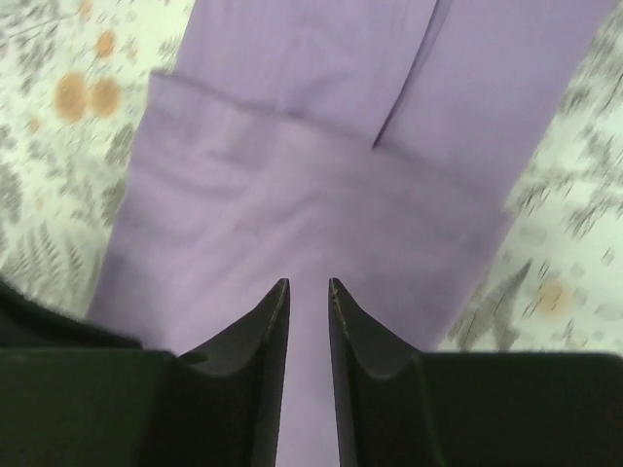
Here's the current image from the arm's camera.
3D dist the spot at pixel (234, 153) to the spot at pixel (305, 108): 5.5 cm
nearer of the spot at pixel (168, 294) and the spot at pixel (305, 108): the spot at pixel (305, 108)
the spot at pixel (430, 327) range from camera: 19.9 cm
the spot at pixel (234, 153) distance from viewpoint: 24.2 cm
measured depth of the spot at pixel (327, 106): 21.5 cm
